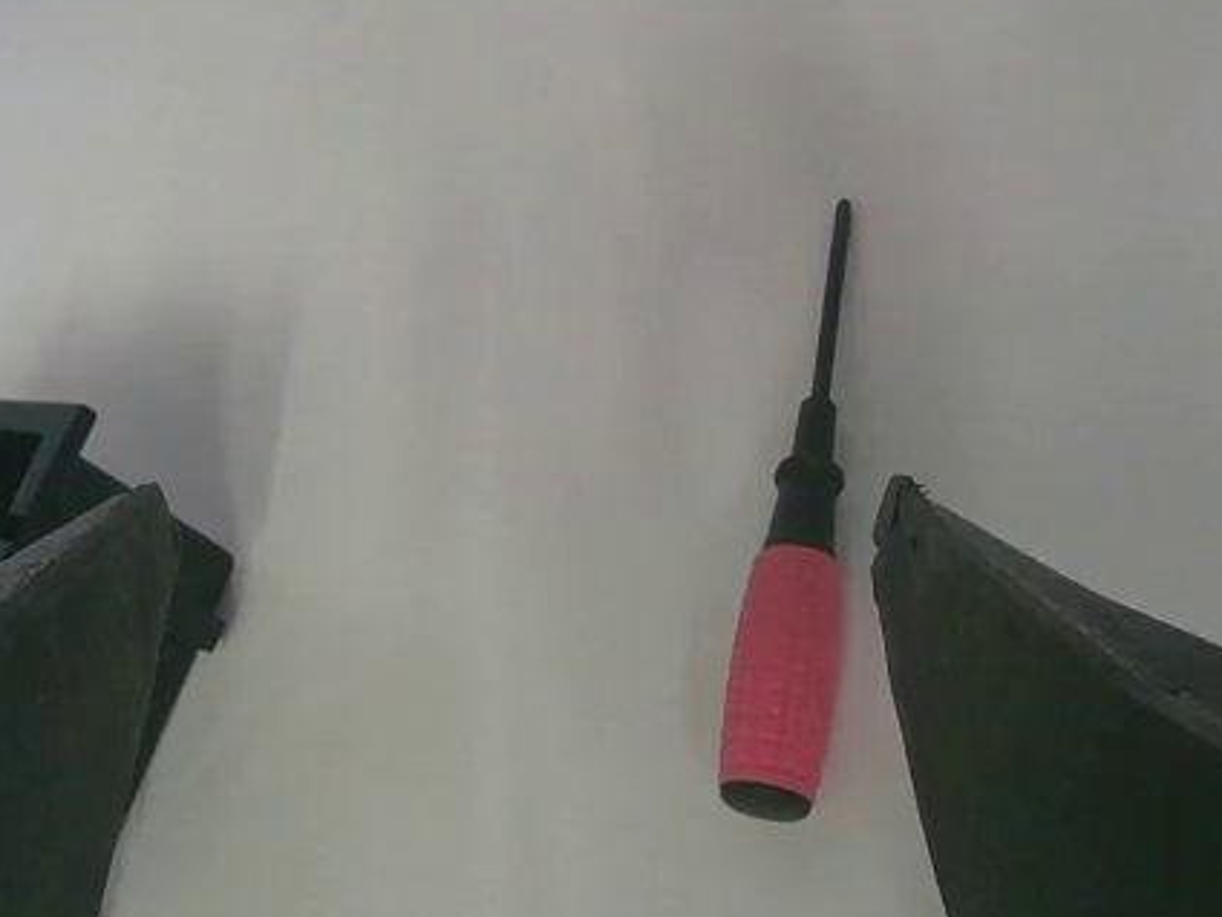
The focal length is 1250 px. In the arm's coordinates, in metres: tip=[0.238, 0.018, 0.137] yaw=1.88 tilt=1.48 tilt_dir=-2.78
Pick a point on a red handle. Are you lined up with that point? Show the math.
Red handle: at (782, 667)
Going straight down, the gripper lands at: (805, 765)
Gap right in the picture ≈ -0.001 m
Gap up in the picture ≈ 0.018 m
Picture right, in the arm's axes = (cos(yaw), sin(yaw)) = (cos(1.88), sin(1.88)) = (-0.304, 0.953)
Picture up, in the arm's axes = (-sin(yaw), cos(yaw)) = (-0.953, -0.304)
Move = gap right × picture right + gap up × picture up = -0.001 × (-0.304, 0.953) + 0.018 × (-0.953, -0.304) = (-0.017, -0.006) m
Goal = tip + move = (0.238, 0.018) + (-0.017, -0.006) = (0.221, 0.012) m
Distance to move = √((-0.017)² + (-0.006)²) = 0.018 m
Lined up (within 0.02 m)? 0.018 < 0.02, so yes
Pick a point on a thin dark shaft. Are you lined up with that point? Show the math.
Thin dark shaft: at (834, 286)
Going straight down, the gripper lands at: (805, 765)
Gap right in the picture ≈ 0.018 m
Gap up in the picture ≈ 0.115 m
Picture right, in the arm's axes = (cos(yaw), sin(yaw)) = (cos(1.88), sin(1.88)) = (-0.304, 0.953)
Picture up, in the arm's axes = (-sin(yaw), cos(yaw)) = (-0.953, -0.304)
Move = gap right × picture right + gap up × picture up = 0.018 × (-0.304, 0.953) + 0.115 × (-0.953, -0.304) = (-0.115, -0.018) m
Goal = tip + move = (0.238, 0.018) + (-0.115, -0.018) = (0.123, 0.000) m
Distance to move = √((-0.115)² + (-0.018)²) = 0.116 m
Lined up (within 0.02 m)? 0.116 ≥ 0.02, so no
